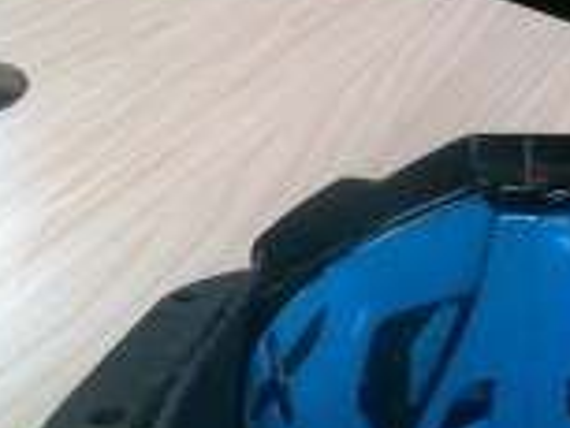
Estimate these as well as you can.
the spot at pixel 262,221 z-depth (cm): 35.2
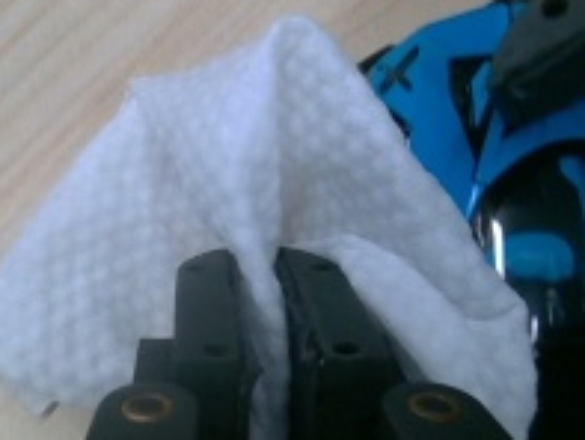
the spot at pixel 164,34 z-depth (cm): 12.7
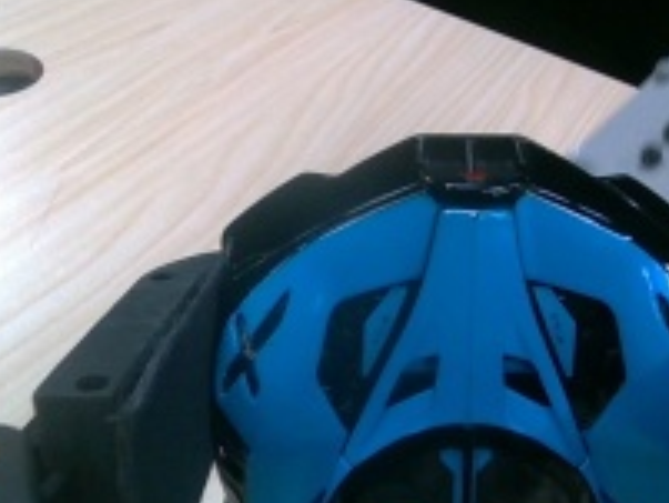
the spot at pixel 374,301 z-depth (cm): 8.2
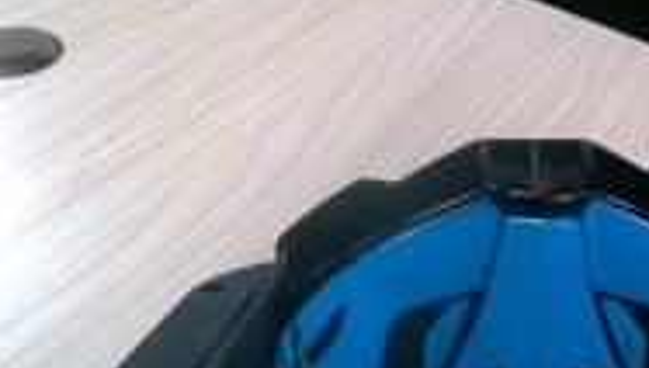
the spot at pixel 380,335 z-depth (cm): 8.1
